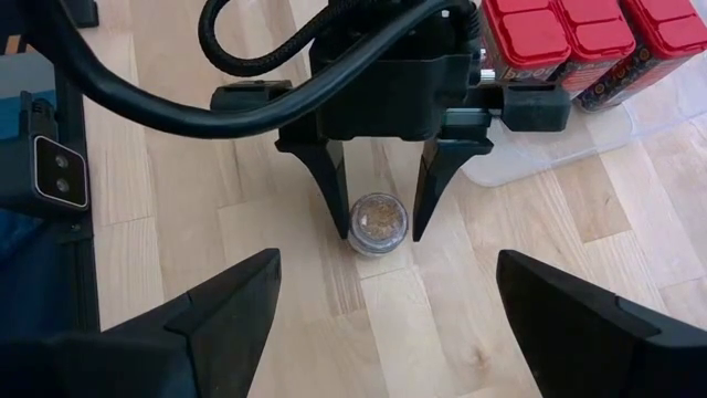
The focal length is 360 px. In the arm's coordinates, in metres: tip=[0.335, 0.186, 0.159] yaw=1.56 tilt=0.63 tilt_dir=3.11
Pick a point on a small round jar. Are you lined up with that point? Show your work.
Small round jar: pixel (379, 215)
Where the gripper would land if it went straight down: (366, 282)
Error right in the picture ≈ 0.008 m
Error up in the picture ≈ 0.043 m
Picture right, in the arm's axes = (cos(yaw), sin(yaw)) = (cos(1.56), sin(1.56)) = (0.011, 1.000)
Picture up, in the arm's axes = (-sin(yaw), cos(yaw)) = (-1.000, 0.011)
Move = error right * picture right + error up * picture up = 0.008 * (0.011, 1.000) + 0.043 * (-1.000, 0.011) = (-0.043, 0.008) m
Target = tip + move = (0.335, 0.186) + (-0.043, 0.008) = (0.292, 0.194) m
Length of the move = sqrt((-0.043)^2 + 0.008^2) = 0.044 m
Lined up (within 0.02 m)? 0.044 >= 0.02, so no
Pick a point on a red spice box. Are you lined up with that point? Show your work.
Red spice box: pixel (668, 28)
Where the gripper would land if it went straight down: (366, 282)
Error right in the picture ≈ 0.208 m
Error up in the picture ≈ 0.167 m
Picture right, in the arm's axes = (cos(yaw), sin(yaw)) = (cos(1.56), sin(1.56)) = (0.011, 1.000)
Picture up, in the arm's axes = (-sin(yaw), cos(yaw)) = (-1.000, 0.011)
Move = error right * picture right + error up * picture up = 0.208 * (0.011, 1.000) + 0.167 * (-1.000, 0.011) = (-0.165, 0.210) m
Target = tip + move = (0.335, 0.186) + (-0.165, 0.210) = (0.170, 0.396) m
Length of the move = sqrt((-0.165)^2 + 0.210^2) = 0.267 m
Lined up (within 0.02 m)? 0.267 >= 0.02, so no
